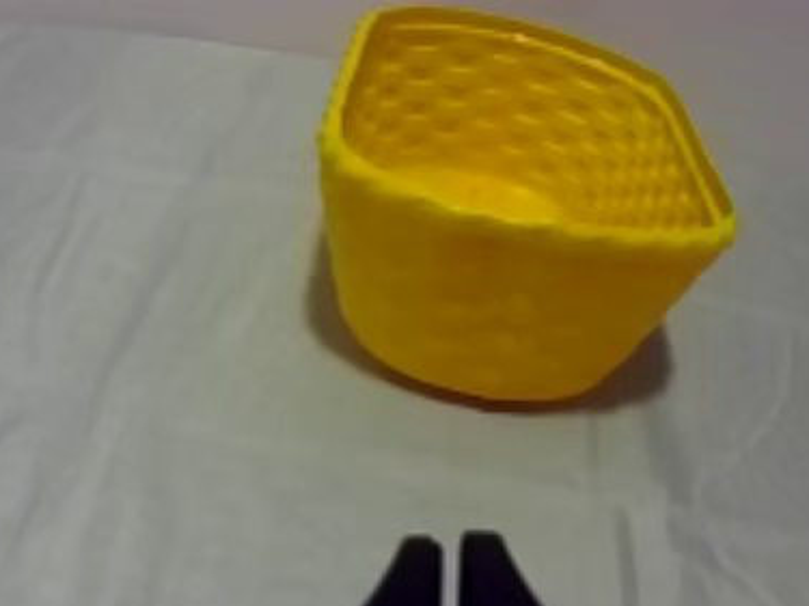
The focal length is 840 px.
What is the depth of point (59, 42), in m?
0.53
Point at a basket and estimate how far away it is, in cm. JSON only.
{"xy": [531, 158], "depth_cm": 49.4}
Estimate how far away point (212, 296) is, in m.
0.38
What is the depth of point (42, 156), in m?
0.43
